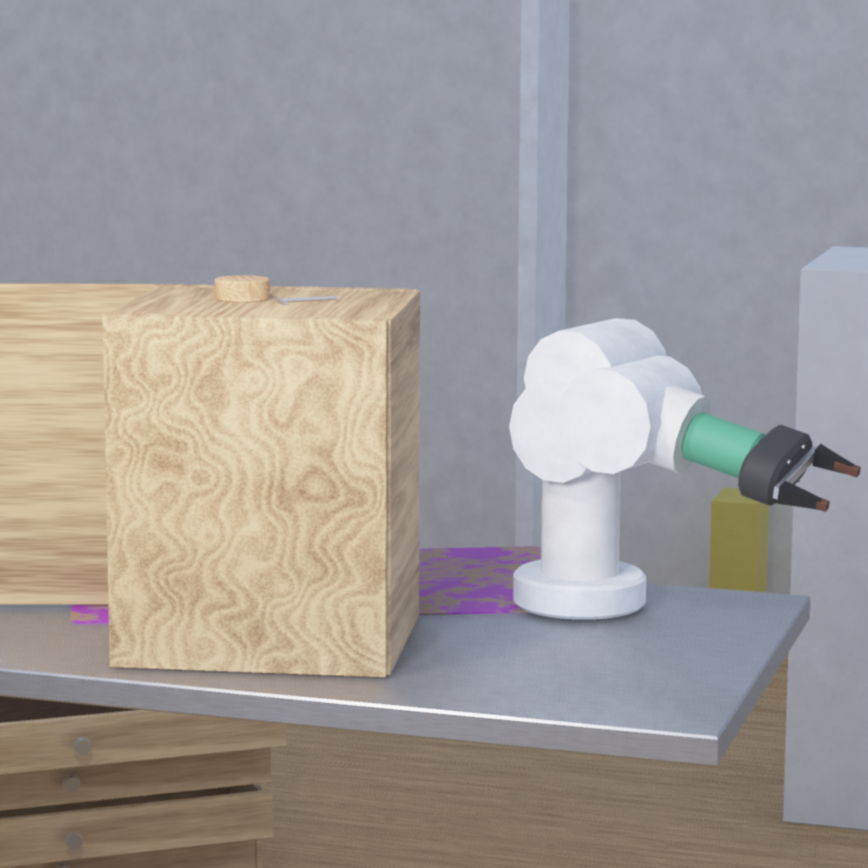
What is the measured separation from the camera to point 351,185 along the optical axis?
19.959 ft

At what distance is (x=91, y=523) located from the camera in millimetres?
2607

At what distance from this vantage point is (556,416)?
255.8 cm

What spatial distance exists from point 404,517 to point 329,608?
0.140 meters

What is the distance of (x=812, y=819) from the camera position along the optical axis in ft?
14.312

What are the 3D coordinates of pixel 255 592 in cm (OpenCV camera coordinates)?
(-17.1, 15.2, 236.6)

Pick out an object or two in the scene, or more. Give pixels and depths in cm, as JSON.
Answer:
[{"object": "hex key", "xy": [305, 299], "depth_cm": 243.8}]

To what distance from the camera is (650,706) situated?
2284mm

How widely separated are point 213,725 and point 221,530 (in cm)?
153.2

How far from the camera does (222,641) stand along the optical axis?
2379 millimetres

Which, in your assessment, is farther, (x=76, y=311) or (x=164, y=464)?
(x=76, y=311)

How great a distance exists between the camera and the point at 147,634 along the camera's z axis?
238.7cm

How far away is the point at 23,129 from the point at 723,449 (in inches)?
169.42

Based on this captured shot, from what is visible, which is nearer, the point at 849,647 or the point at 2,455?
the point at 2,455

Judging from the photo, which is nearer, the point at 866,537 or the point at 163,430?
the point at 163,430

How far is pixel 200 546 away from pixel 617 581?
48.1 centimetres

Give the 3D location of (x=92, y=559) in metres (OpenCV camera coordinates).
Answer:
(-0.361, 0.133, 2.614)

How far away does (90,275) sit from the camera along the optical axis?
254.41 inches
